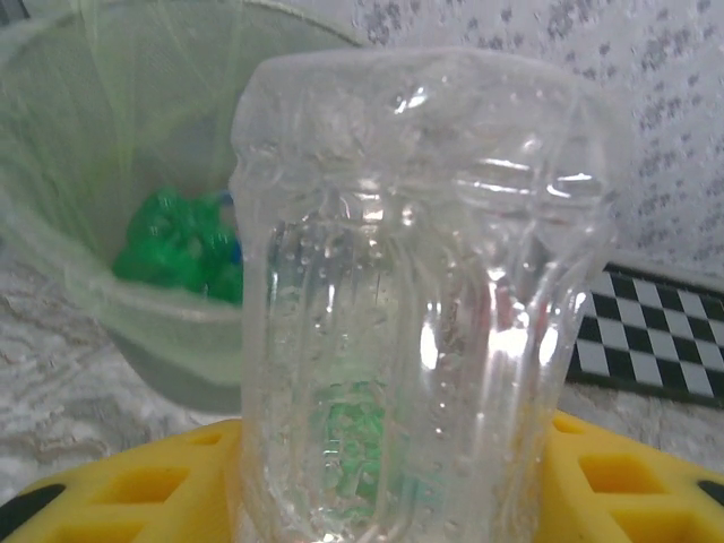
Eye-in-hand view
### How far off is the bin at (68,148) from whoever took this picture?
~29.4 centimeters.

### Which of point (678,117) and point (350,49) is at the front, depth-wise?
Point (350,49).

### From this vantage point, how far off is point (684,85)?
~49.6 centimeters.

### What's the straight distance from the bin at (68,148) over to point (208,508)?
~31.3 centimeters.

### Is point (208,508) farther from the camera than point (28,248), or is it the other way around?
Point (28,248).

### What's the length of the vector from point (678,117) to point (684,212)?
~19.8 centimeters.

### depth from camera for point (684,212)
~66.7 centimeters.

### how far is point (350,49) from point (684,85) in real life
~40.6 centimeters.

